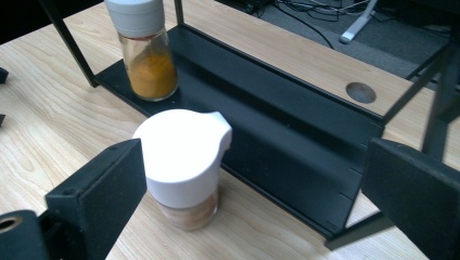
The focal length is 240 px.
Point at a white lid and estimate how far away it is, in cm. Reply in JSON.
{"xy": [136, 14], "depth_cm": 23.0}
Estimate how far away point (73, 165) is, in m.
0.284
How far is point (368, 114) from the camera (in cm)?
33.8
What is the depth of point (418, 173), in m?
0.065
